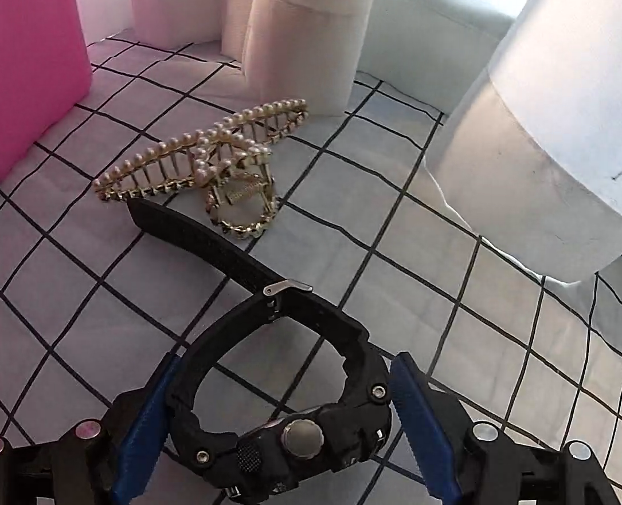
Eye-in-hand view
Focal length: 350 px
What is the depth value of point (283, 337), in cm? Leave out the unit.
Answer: 13.3
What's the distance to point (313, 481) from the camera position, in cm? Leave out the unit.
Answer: 10.9
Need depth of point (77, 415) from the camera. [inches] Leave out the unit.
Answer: 4.1
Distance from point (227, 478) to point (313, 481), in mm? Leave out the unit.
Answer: 46
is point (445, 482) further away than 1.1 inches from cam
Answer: Yes
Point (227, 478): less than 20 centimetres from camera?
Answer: Yes
